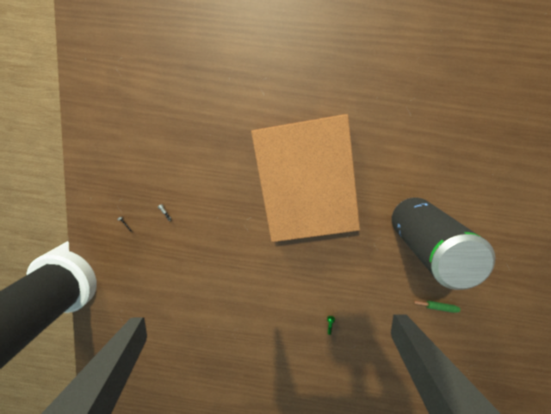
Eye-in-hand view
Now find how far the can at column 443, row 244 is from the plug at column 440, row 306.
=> roughly 195 mm
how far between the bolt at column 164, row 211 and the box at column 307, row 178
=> Roughly 192 mm.
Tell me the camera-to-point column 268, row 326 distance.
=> Somewhere near 462 mm.
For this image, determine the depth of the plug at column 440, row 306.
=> Maybe 425 mm.
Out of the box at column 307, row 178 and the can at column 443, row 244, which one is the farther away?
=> The box is further away.
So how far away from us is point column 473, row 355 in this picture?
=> Maybe 453 mm.
